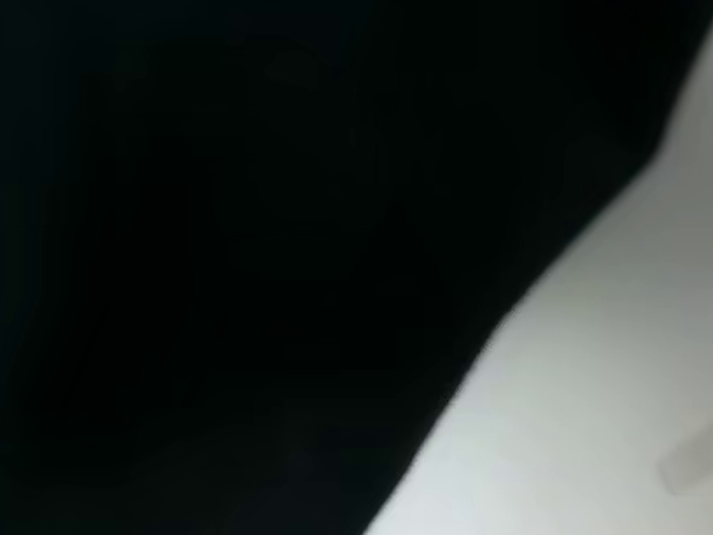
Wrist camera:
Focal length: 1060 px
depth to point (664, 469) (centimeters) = 23
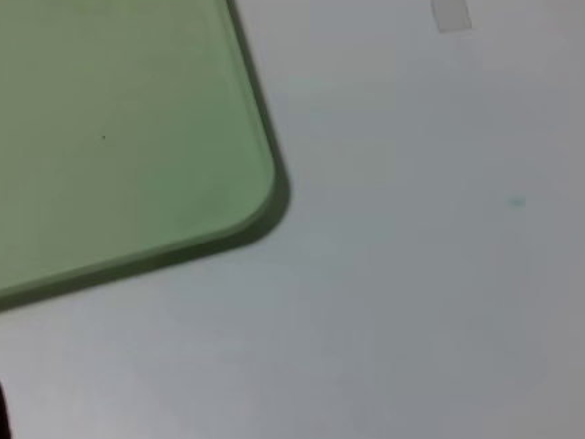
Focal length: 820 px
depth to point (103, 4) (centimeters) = 49
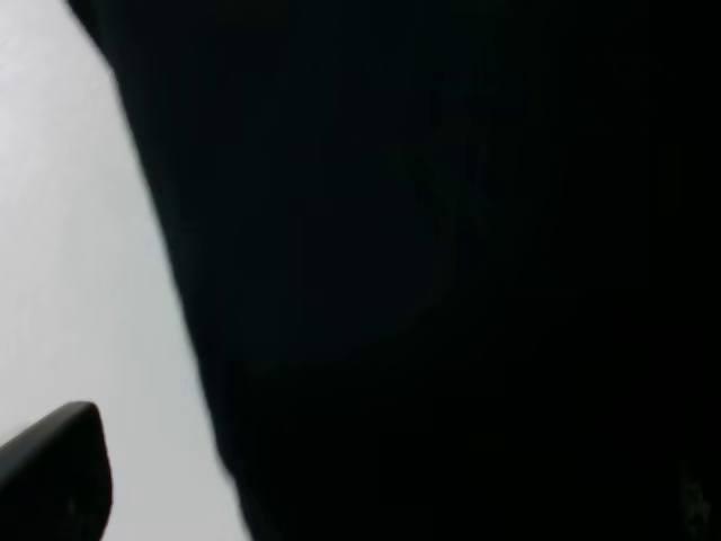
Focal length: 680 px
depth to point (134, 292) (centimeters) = 16
